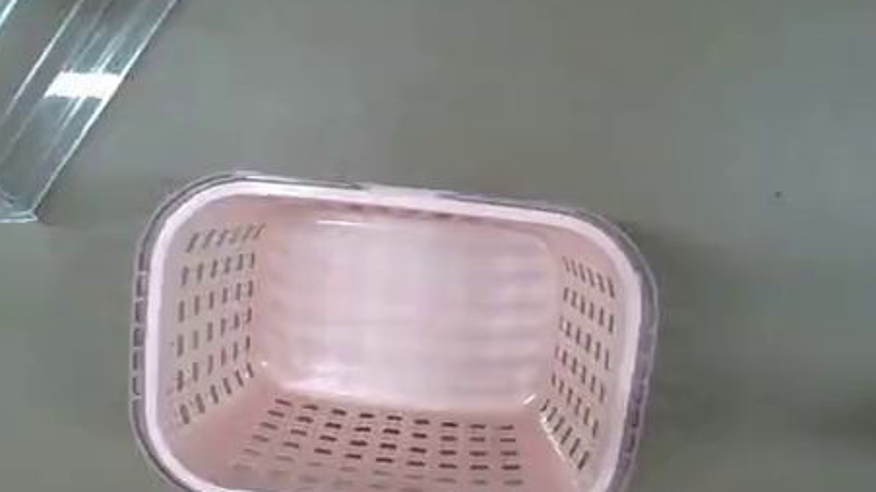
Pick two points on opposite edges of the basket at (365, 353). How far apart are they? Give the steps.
Real span: about 29.6 cm
Opposite edges: (137, 326), (645, 384)
Span in the image = sqrt((645 - 137)^2 + (384 - 326)^2) = 511 px
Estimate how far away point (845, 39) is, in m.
0.554
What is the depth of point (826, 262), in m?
0.586
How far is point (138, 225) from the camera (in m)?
0.602
